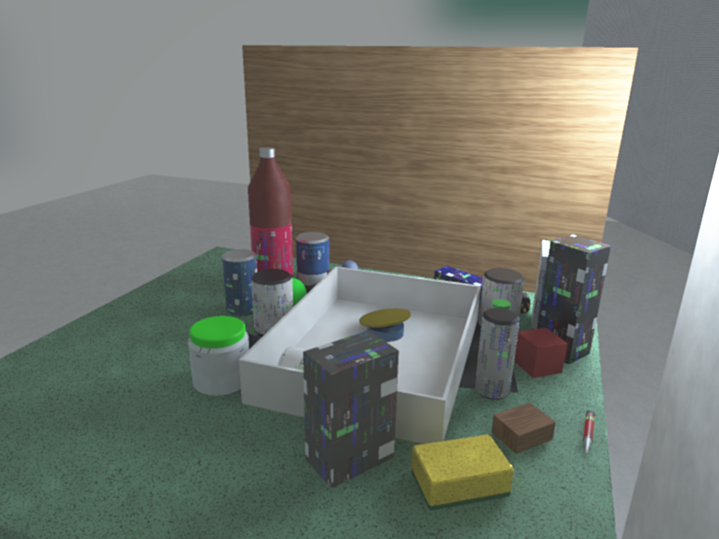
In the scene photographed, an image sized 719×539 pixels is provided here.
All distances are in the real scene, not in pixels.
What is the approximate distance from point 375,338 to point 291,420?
0.202 metres

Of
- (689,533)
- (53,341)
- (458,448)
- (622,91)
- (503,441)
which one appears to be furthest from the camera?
(622,91)

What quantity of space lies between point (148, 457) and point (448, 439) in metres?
0.396

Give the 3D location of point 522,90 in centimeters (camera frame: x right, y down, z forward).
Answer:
(38.3, -42.1, 127.0)

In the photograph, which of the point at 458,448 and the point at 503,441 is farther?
the point at 503,441

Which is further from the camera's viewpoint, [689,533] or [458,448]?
[689,533]

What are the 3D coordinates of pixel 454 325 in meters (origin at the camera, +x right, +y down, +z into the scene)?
(0.184, 0.109, 1.050)

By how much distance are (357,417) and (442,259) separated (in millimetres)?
898

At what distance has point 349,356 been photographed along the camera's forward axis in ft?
2.061

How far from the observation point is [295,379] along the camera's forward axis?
2.492ft

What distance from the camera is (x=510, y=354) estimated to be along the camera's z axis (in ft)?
2.614

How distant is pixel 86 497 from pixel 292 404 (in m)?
0.275

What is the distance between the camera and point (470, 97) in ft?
4.312

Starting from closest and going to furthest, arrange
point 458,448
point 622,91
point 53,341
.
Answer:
point 458,448 < point 53,341 < point 622,91

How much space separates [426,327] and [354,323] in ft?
0.455

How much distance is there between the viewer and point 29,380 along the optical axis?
856mm

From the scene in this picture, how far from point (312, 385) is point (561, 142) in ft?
3.095

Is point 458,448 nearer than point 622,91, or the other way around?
point 458,448

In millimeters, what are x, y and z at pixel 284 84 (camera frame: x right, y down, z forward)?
(-205, -505, 1470)

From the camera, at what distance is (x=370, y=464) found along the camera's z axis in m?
0.678

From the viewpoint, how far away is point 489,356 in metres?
0.800

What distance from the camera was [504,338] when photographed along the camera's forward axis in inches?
30.82

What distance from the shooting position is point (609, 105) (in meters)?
1.218
